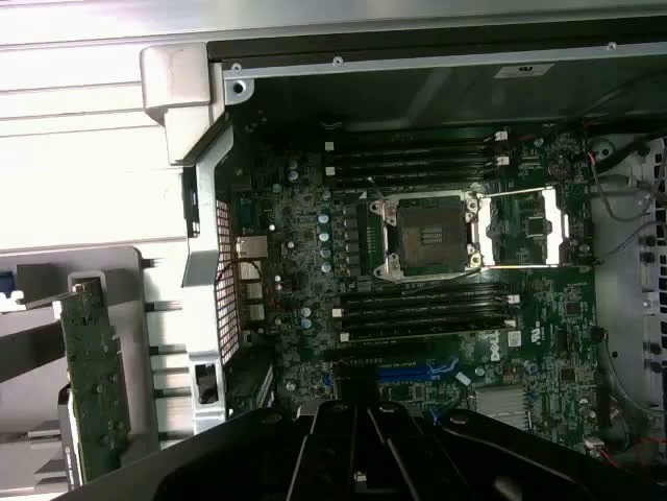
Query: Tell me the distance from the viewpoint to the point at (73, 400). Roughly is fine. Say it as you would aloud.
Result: Twenty-nine centimetres
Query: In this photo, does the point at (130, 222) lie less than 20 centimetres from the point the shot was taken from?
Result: No
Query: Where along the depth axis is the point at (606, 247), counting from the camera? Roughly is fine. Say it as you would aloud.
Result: Thirty-six centimetres
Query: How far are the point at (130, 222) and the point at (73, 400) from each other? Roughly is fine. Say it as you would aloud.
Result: Fifteen centimetres
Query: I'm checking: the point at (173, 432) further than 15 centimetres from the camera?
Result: Yes
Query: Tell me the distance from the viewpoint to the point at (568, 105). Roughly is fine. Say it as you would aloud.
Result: Thirty-one centimetres
